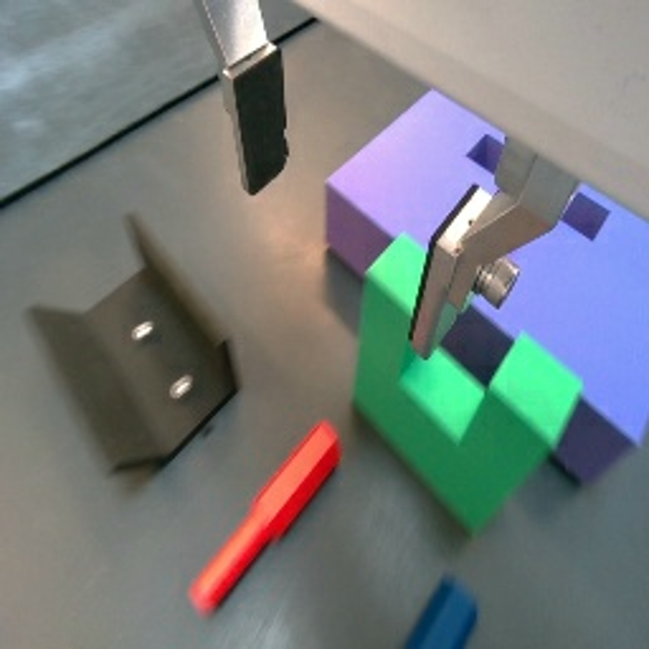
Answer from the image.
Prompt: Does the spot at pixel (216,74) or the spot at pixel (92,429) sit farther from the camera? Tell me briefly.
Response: My answer is the spot at pixel (216,74).

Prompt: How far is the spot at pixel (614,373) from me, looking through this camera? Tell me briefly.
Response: The camera is 22.4 cm from the spot at pixel (614,373).

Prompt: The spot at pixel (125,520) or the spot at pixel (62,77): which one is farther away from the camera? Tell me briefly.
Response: I think the spot at pixel (62,77).

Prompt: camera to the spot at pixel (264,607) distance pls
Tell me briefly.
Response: The camera is 21.8 cm from the spot at pixel (264,607).

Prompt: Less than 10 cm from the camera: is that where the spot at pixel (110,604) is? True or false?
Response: False

